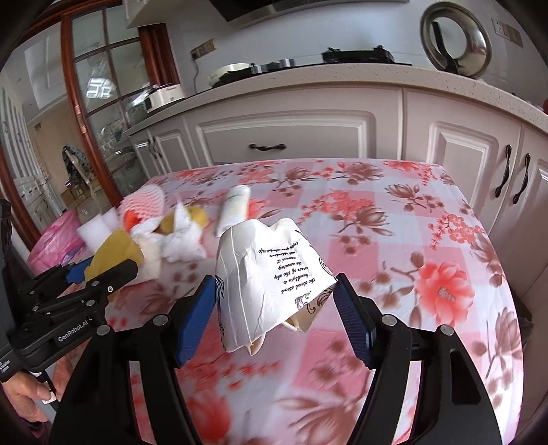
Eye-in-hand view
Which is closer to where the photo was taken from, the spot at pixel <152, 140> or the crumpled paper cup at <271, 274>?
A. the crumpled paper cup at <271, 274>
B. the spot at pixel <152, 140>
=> A
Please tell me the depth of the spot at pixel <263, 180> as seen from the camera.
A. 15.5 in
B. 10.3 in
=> A
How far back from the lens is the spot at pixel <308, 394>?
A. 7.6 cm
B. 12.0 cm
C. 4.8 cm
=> B
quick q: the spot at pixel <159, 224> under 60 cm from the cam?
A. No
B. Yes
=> B
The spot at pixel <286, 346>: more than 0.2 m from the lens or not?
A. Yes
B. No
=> B
